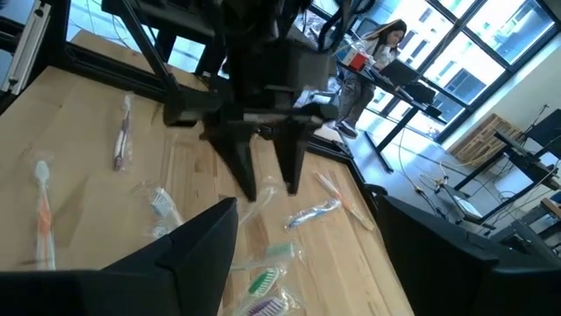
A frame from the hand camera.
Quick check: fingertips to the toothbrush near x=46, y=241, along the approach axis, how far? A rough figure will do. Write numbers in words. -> one hundred sixty-two millimetres
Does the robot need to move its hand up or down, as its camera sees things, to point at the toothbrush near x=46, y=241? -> down
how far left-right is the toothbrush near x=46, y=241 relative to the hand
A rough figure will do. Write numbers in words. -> left two hundred seventy-seven millimetres
